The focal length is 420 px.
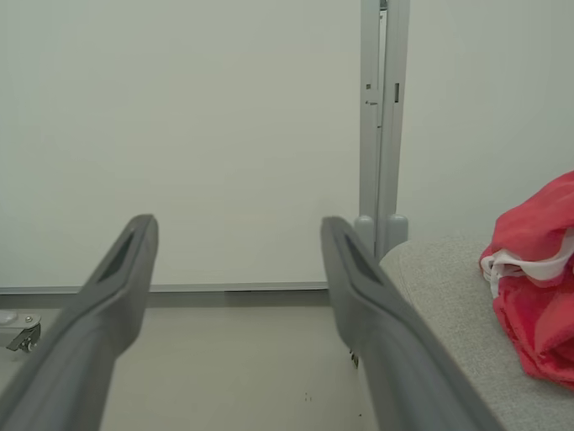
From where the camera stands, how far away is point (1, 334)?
0.85 m

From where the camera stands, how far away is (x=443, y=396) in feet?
0.23

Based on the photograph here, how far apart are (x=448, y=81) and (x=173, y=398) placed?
75.9 cm

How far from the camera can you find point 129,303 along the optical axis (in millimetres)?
84

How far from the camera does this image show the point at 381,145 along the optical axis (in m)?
0.82

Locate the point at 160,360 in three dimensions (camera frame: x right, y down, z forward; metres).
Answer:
(-0.262, 0.301, 0.834)

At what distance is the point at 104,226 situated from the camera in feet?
2.89

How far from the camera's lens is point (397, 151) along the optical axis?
2.699 feet

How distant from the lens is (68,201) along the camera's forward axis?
85.3 cm

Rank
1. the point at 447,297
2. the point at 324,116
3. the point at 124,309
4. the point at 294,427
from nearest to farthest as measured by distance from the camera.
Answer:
1. the point at 124,309
2. the point at 447,297
3. the point at 294,427
4. the point at 324,116

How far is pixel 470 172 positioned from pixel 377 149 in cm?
18.0

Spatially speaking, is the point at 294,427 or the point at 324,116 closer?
the point at 294,427

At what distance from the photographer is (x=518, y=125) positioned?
0.80 meters

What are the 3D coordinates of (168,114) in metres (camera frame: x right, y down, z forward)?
(-0.234, -0.197, 0.780)

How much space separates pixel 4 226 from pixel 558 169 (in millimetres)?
1163

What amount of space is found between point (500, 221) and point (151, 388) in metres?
0.66

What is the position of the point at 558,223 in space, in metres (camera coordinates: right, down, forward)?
(0.185, 0.005, 0.311)

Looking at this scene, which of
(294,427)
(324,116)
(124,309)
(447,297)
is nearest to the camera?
(124,309)

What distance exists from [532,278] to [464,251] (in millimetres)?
174

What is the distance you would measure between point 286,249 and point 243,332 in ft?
0.66

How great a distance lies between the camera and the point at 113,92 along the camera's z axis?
75.7 cm

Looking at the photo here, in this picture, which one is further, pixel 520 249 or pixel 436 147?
pixel 436 147
